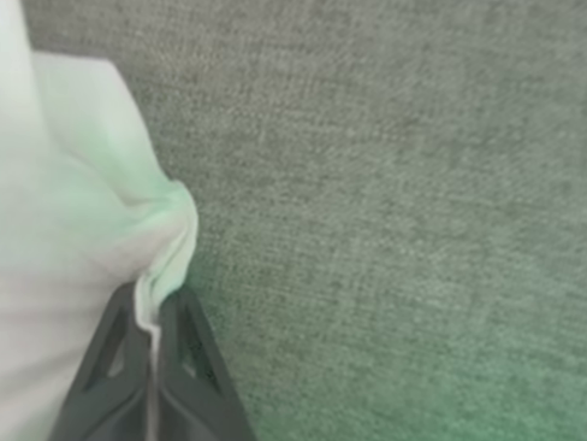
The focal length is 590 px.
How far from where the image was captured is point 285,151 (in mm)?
96

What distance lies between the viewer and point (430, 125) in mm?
98

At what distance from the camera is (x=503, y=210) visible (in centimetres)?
9.8

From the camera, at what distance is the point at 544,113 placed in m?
0.100

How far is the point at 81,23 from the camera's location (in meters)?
0.094

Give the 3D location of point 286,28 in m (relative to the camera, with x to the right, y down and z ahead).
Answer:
(-0.001, -0.031, 0.097)

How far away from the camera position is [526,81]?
0.328 feet

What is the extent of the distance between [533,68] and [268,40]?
0.040 m

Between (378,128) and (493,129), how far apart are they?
0.055 feet

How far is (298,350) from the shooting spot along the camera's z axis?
9.5 centimetres

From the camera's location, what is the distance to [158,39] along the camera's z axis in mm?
95

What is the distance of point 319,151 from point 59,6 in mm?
50

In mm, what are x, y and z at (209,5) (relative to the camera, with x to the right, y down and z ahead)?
(-13, -35, 97)

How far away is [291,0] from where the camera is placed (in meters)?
0.098

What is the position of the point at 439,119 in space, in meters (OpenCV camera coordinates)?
(0.021, -0.015, 0.098)
